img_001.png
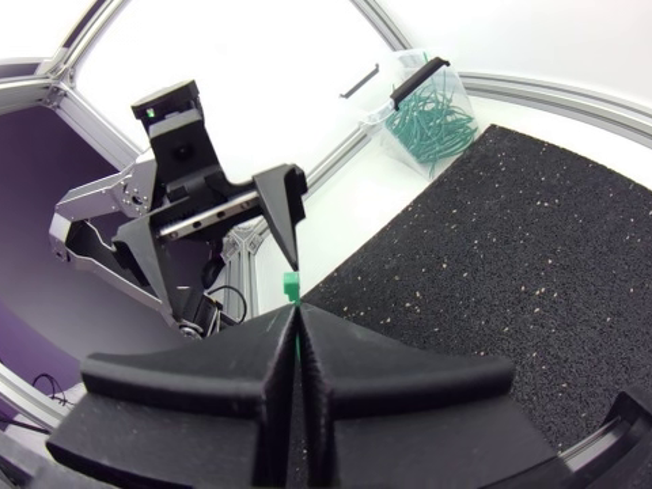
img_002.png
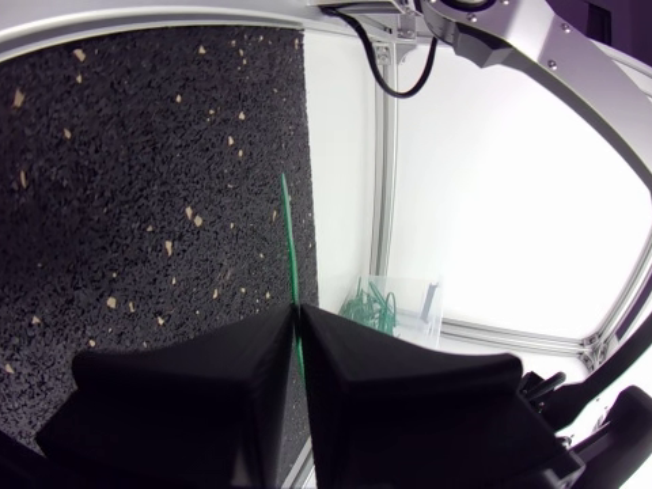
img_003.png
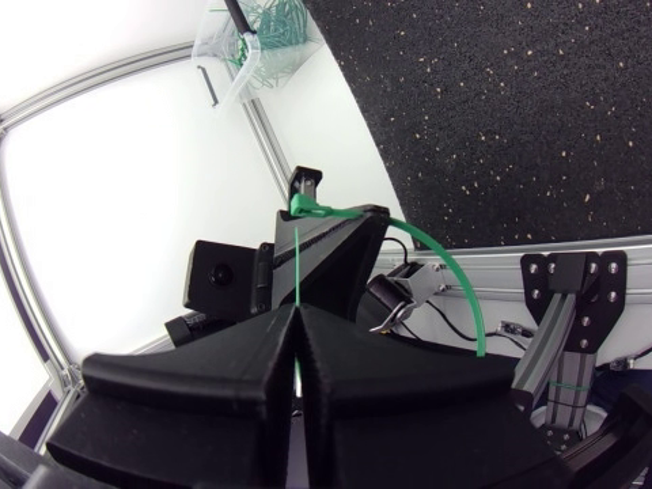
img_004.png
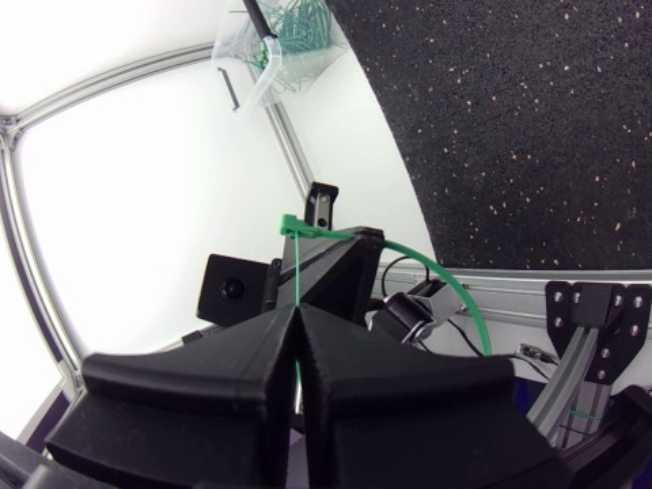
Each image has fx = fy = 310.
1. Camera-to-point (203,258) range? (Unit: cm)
72.3
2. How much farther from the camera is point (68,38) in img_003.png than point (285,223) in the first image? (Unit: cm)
18.0
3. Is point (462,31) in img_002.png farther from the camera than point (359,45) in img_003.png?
no
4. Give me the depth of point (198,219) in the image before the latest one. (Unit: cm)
73.6
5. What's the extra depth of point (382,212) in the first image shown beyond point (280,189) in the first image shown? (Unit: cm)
36.1
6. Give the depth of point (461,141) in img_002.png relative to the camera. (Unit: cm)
56.4
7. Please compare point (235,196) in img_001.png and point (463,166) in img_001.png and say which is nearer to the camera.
point (235,196) in img_001.png
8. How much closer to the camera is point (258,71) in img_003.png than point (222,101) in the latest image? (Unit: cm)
24.2
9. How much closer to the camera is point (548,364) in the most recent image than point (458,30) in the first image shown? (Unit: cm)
10.4
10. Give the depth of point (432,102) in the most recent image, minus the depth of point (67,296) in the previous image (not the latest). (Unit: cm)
-15.5
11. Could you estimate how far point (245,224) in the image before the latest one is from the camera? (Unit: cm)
80.3
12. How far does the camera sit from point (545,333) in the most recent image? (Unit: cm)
38.3
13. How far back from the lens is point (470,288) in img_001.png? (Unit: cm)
33.1
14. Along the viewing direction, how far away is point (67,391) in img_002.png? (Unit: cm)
8.1
